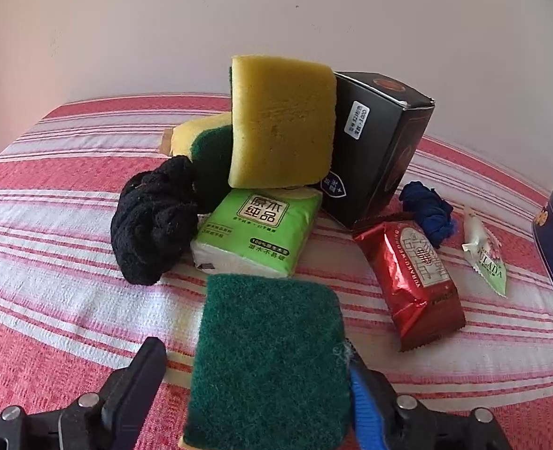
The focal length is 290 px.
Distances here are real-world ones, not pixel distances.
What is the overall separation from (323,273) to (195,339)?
2.97 inches

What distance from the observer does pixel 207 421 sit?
7.3 cm

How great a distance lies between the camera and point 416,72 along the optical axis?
32.7 cm

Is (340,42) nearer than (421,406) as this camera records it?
No

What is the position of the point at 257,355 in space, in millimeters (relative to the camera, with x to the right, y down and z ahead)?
(-6, 44, 92)

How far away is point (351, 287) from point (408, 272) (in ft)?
0.111

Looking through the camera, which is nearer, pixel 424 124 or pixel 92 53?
pixel 424 124

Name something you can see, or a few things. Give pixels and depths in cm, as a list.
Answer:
- black box (379,150): 13.9 cm
- blue cloth ball (429,211): 17.5 cm
- green tissue pack (257,232): 13.3 cm
- green-topped sponge (271,367): 8.9 cm
- small PULADA sachet (487,263): 16.4 cm
- red foil packet (417,282): 12.4 cm

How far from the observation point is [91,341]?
105mm

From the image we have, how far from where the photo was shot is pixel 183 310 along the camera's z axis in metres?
0.126

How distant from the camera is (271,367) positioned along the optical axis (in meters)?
0.089

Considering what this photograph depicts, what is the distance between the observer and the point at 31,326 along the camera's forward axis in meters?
0.102

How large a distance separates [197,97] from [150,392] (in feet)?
1.156

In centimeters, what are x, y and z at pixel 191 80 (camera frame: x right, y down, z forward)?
(-11.1, -20.5, 35.4)

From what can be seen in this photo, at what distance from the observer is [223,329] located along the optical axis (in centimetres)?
9.7

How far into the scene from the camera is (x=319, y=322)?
0.104 m

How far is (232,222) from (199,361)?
6.8 cm

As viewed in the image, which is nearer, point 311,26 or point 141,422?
point 141,422
